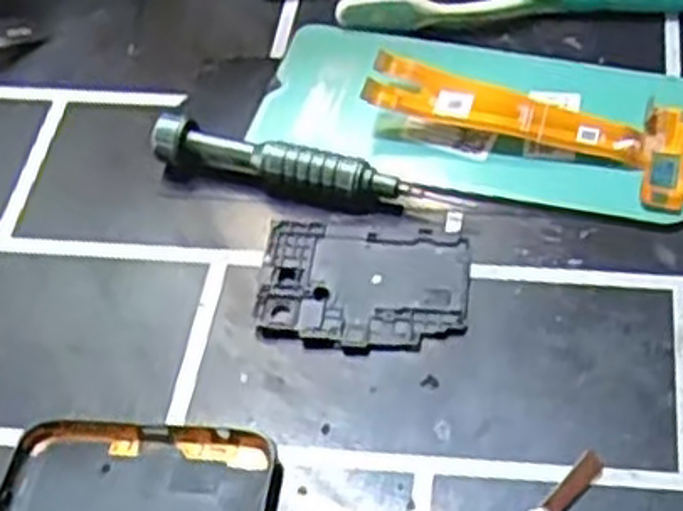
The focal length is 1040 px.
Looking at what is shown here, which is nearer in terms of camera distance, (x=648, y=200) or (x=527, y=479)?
(x=527, y=479)

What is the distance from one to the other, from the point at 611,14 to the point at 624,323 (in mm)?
142

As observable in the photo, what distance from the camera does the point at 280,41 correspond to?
0.41 meters

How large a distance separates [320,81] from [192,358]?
0.393 feet

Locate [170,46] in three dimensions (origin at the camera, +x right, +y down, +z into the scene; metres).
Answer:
(-0.065, -0.080, 0.420)

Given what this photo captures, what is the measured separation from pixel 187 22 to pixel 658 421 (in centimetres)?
24.7

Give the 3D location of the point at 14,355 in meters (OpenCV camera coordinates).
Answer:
(-0.100, 0.032, 0.338)

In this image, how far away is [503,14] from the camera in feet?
1.31

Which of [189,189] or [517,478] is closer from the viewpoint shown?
[517,478]

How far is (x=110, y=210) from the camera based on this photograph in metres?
0.37

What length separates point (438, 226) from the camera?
348mm

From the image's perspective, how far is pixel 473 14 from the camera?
40.1 cm

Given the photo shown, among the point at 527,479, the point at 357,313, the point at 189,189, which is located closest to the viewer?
the point at 527,479

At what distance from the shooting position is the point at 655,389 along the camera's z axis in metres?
0.30

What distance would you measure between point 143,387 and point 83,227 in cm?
7.2

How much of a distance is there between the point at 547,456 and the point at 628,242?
0.08m

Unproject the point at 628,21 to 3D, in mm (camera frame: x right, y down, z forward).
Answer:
(111, -91, 399)

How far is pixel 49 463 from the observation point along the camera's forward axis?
0.31m

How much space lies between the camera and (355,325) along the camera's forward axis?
0.33 m

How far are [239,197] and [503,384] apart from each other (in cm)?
11.7

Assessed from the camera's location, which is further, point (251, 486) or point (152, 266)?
point (152, 266)

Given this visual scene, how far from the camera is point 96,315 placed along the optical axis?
13.57 inches

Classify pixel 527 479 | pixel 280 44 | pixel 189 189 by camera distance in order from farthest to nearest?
pixel 280 44 → pixel 189 189 → pixel 527 479
